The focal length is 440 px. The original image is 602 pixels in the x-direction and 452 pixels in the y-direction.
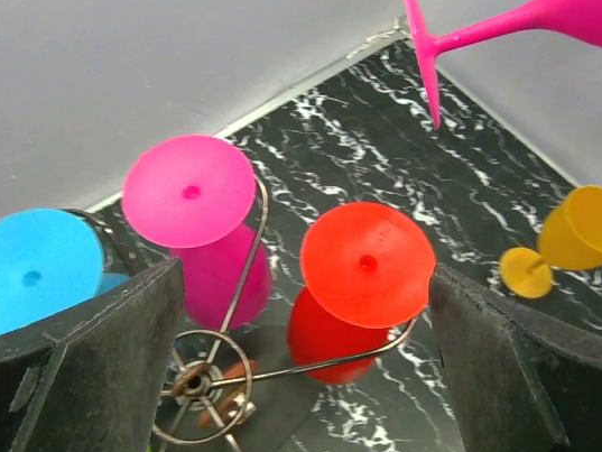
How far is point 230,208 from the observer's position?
0.250 metres

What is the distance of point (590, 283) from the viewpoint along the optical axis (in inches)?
24.02

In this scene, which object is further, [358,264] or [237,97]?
[237,97]

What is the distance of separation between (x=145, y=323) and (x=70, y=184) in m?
0.555

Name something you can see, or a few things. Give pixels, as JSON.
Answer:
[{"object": "rack", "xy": [193, 379]}]

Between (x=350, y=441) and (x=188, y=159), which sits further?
(x=350, y=441)

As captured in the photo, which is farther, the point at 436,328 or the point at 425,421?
the point at 425,421

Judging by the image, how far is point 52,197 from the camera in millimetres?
589

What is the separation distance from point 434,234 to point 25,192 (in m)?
0.548

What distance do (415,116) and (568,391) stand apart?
0.709 metres

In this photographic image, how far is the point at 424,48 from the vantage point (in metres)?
0.198

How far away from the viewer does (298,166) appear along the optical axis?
0.670 m

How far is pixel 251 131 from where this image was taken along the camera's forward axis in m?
0.694

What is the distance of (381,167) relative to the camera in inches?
26.66

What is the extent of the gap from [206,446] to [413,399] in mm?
245

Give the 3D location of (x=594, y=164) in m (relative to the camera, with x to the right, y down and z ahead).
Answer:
(0.465, -0.097, 0.677)

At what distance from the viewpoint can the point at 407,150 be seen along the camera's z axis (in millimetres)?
694

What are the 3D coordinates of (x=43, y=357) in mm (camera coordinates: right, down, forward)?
(-43, 22, 73)
